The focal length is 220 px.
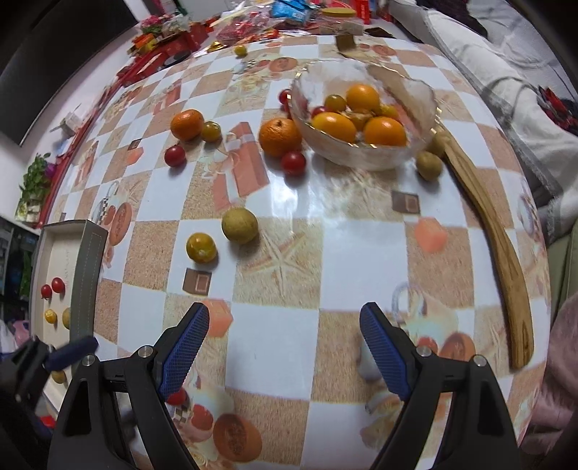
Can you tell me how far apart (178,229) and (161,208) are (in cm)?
3.7

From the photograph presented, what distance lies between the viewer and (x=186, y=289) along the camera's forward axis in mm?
166

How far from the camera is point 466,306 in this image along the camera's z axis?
122 mm

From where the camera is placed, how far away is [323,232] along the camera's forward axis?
160mm

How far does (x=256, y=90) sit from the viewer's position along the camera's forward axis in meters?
0.226

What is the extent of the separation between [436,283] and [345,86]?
0.197 meters

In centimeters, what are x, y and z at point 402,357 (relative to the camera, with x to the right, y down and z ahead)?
(4.5, 4.1, 6.8)

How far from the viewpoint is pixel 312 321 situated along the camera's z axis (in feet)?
0.468

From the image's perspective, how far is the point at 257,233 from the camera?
159mm

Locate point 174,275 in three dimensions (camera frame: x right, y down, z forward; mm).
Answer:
(-93, 24, 172)

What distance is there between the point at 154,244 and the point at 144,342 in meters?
0.092

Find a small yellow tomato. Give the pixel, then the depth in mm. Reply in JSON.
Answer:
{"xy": [201, 247], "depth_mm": 155}

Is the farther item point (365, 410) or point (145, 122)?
point (145, 122)

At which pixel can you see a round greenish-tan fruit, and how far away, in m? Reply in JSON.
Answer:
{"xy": [239, 226], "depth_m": 0.149}

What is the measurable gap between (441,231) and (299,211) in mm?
116

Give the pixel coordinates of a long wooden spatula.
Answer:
(491, 238)

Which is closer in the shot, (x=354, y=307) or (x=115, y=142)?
(x=354, y=307)

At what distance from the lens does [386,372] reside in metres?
0.075

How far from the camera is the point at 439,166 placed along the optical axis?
5.46 inches

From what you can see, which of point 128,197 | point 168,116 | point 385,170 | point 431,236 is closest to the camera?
point 431,236
